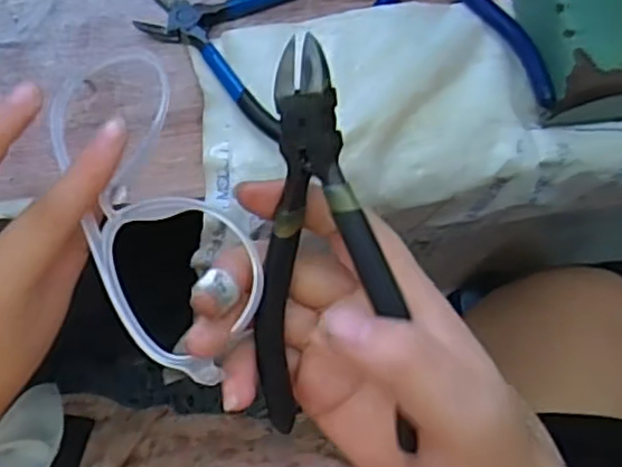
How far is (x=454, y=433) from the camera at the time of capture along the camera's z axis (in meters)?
0.206

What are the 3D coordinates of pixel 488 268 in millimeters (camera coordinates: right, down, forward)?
(158, 32, 688)

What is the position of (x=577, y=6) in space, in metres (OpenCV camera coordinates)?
(0.117, -0.102, 0.340)

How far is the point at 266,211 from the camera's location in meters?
0.228

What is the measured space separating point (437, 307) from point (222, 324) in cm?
6.7

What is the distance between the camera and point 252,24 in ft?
1.196

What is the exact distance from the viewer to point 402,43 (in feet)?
1.174

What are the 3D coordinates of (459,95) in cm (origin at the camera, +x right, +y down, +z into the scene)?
(7.0, -6.7, 36.2)

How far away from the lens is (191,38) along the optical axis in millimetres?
345

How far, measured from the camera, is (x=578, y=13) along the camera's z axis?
339 millimetres

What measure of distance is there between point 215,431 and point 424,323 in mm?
416

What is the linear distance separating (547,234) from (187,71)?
405mm

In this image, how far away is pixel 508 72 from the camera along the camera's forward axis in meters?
0.369

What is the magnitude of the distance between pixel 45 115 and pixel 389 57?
17.3 cm

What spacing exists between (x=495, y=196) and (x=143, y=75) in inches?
7.55

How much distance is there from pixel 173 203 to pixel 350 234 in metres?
0.070

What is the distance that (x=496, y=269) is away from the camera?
695mm

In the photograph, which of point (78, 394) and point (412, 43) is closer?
point (412, 43)

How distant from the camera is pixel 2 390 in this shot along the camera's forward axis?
10.56 inches
